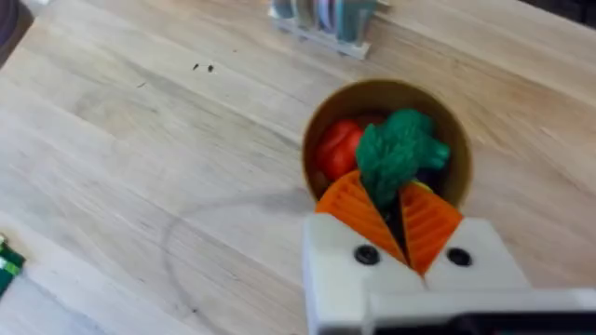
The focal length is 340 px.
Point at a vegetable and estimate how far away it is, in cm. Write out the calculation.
Position in the image: (338, 144)
Edge pixels: (331, 180), (344, 120)
Apparent span = √((344 - 331)² + (180 - 120)²) = 61 px
Physical span ≈ 5.9 cm
Depth = focal length × physical span / apparent span = 340 × 5.9 / 61 = 32.9 cm
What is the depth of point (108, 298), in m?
0.37
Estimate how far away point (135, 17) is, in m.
0.43
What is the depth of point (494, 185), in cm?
36.4
